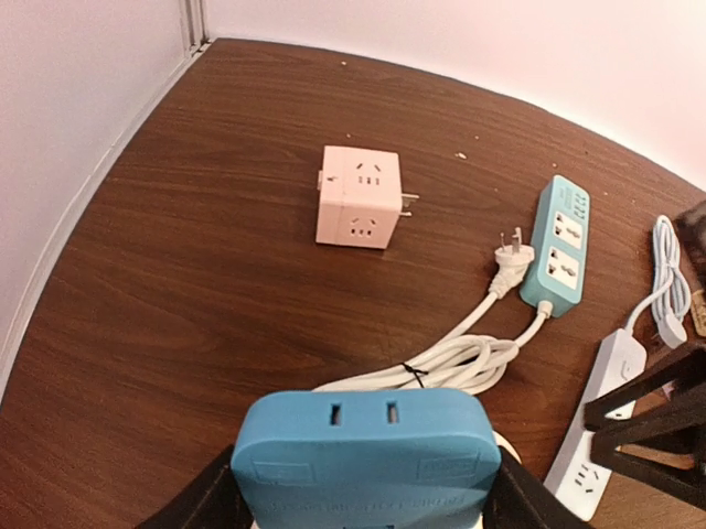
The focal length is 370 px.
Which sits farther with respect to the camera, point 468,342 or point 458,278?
point 458,278

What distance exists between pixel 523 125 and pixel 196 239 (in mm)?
434

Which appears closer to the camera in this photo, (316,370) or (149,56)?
(316,370)

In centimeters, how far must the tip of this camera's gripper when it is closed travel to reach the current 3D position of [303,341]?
17.7

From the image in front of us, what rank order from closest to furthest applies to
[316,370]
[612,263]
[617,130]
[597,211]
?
[316,370], [612,263], [597,211], [617,130]

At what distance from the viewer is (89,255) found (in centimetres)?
26.5

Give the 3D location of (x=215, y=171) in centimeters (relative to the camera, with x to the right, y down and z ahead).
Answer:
(-14.0, -9.9, 32.7)

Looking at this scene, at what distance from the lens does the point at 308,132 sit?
369 millimetres

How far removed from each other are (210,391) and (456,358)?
177mm

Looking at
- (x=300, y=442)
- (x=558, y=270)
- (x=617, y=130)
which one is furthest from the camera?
(x=617, y=130)

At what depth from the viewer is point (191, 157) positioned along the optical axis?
13.04 inches

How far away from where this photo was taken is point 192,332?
25.3 cm

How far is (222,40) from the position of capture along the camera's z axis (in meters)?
0.45

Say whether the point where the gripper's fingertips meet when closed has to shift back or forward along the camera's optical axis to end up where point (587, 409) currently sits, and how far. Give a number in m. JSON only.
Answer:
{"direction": "forward", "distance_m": 0.083}

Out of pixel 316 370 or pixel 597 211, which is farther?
pixel 597 211

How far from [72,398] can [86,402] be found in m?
0.01

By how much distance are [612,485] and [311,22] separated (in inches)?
25.96

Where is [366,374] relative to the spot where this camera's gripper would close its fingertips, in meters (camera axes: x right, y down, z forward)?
(0.002, 0.017, 0.163)

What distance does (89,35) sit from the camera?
0.26 m

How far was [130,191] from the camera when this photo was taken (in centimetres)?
30.2

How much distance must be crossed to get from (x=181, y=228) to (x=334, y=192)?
5.58 inches

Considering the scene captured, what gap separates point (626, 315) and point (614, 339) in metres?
0.07

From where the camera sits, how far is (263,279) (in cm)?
28.3

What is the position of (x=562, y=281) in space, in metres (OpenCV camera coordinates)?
(0.174, 0.005, 0.292)

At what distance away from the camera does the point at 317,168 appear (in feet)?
1.14

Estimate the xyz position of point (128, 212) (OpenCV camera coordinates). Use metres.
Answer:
(-0.214, -0.058, 0.291)

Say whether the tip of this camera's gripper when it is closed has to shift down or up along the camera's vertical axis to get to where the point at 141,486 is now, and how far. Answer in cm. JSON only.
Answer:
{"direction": "down", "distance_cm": 9.1}
